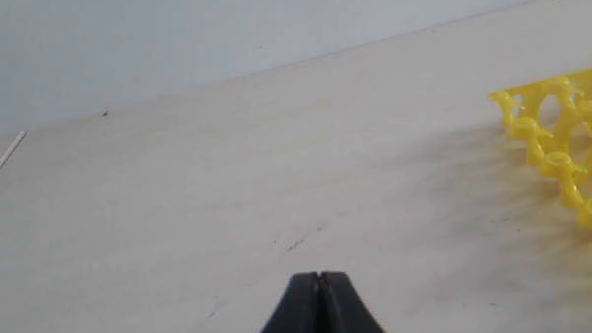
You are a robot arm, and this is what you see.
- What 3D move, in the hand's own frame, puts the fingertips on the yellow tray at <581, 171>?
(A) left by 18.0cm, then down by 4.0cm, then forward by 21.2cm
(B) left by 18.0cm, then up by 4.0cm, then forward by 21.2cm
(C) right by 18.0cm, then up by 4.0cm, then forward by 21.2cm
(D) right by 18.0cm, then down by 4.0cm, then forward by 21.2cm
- D
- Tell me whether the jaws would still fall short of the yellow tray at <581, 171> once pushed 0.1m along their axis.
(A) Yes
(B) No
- A
